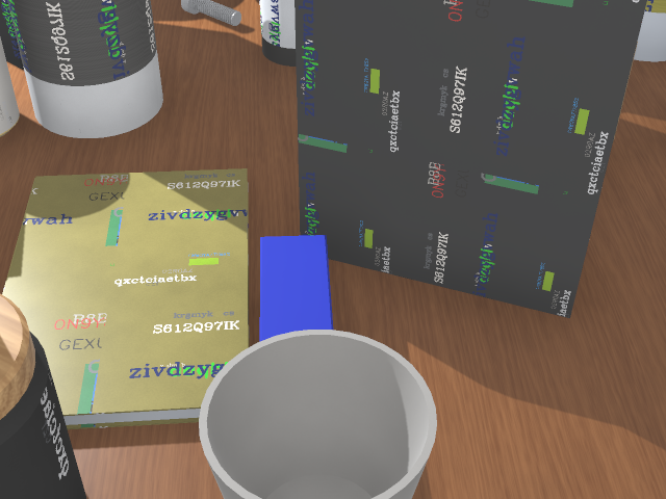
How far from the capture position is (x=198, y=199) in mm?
559

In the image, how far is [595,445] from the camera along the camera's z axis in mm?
438

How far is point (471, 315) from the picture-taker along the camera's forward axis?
1.647ft

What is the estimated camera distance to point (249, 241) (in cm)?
54.7

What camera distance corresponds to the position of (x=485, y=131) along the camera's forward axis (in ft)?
1.46

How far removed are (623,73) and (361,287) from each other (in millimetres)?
187

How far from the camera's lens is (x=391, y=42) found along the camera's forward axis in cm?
43.3

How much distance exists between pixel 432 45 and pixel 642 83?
1.038ft

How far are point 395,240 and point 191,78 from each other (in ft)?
0.83

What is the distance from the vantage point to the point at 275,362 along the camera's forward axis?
0.38 meters

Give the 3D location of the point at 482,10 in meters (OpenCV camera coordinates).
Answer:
(0.065, -0.104, 0.408)

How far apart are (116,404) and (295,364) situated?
105 millimetres

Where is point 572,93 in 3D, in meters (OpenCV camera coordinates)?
(0.107, -0.070, 0.417)

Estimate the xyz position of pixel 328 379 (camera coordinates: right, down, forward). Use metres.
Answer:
(-0.002, 0.054, 0.392)

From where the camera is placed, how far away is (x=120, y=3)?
1.894 feet

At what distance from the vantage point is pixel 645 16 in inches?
27.02

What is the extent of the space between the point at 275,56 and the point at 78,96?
0.16 metres

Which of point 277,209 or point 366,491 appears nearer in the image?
point 366,491

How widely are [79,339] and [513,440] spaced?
0.718 feet
